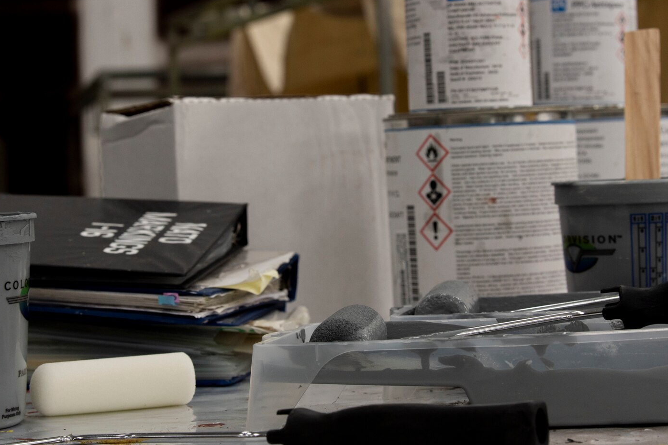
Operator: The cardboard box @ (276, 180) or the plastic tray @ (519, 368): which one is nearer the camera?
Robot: the plastic tray
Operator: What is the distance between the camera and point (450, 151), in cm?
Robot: 115.1 centimetres
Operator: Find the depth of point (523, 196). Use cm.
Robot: 114.8 centimetres
